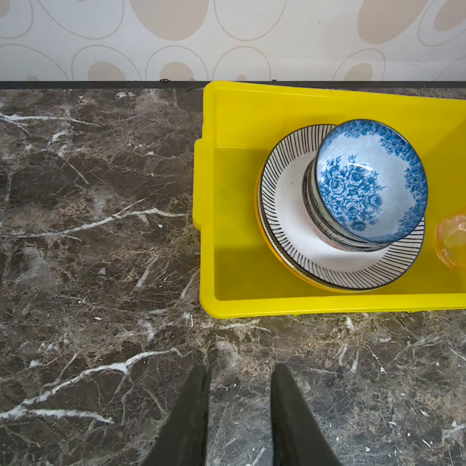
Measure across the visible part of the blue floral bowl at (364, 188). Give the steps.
Actual size: about 12.5 cm
Edges: (337, 243), (398, 133)
Apparent size = sqrt((398 - 337)^2 + (243 - 133)^2) = 126 px
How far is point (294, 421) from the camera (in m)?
0.068
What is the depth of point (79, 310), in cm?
29.4
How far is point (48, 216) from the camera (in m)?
0.326
